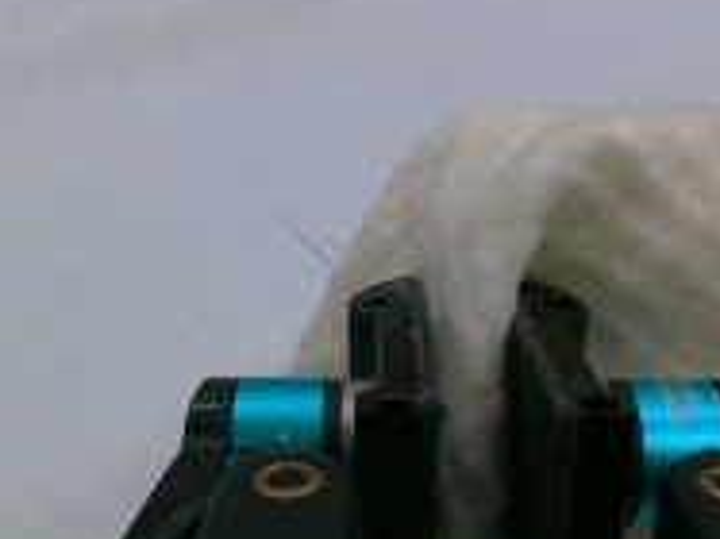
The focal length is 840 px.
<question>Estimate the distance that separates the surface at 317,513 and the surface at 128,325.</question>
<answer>Looks like 14.1 cm.</answer>
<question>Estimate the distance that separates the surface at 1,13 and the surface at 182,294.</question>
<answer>Looks like 14.2 cm.</answer>
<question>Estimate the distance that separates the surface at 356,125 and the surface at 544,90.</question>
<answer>Looks like 7.3 cm.</answer>
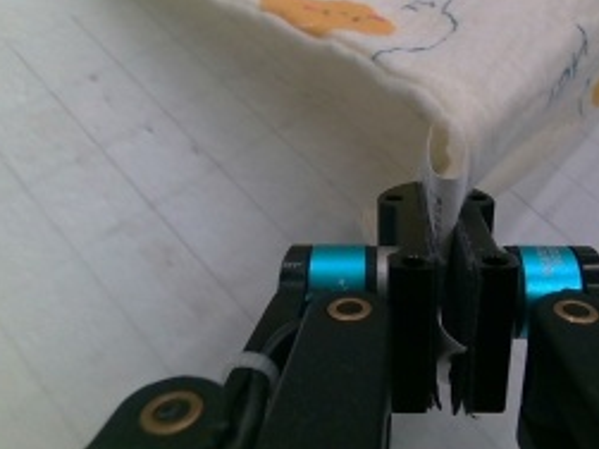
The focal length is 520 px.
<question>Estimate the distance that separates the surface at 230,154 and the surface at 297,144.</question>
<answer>Looks like 1.9 cm.</answer>
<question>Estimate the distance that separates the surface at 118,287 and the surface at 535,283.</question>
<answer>Looks like 9.4 cm.</answer>
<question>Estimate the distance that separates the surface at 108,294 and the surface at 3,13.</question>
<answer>Looks like 10.4 cm.</answer>
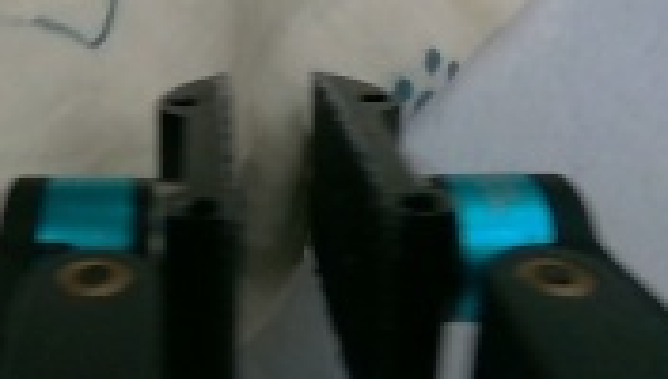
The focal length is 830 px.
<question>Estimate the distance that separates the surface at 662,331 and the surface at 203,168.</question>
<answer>Looks like 4.0 cm.</answer>
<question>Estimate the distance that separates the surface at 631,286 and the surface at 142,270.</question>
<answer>Looks like 4.0 cm.</answer>
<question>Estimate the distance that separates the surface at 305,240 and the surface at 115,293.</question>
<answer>Looks like 3.6 cm.</answer>
